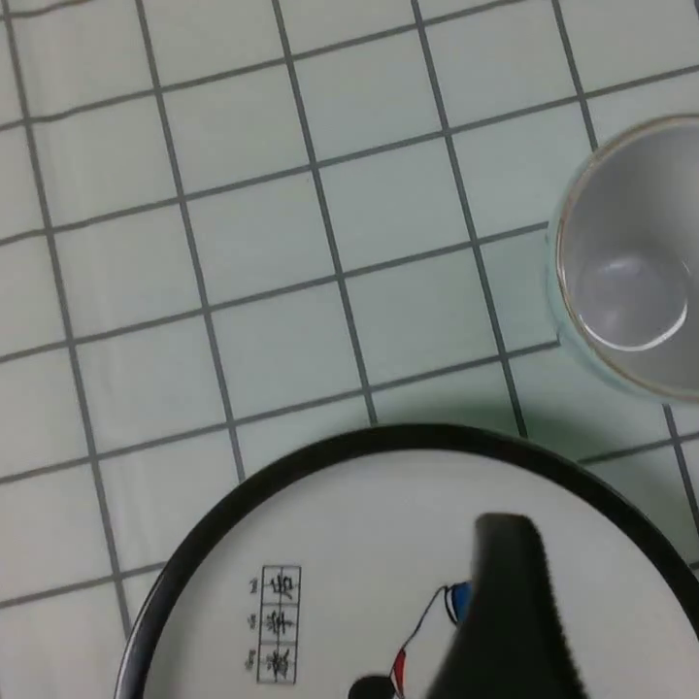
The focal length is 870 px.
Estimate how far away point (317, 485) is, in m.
0.281
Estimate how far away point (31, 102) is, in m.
0.316
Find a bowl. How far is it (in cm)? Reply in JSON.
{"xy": [696, 241], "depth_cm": 28.9}
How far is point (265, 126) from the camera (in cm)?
31.1
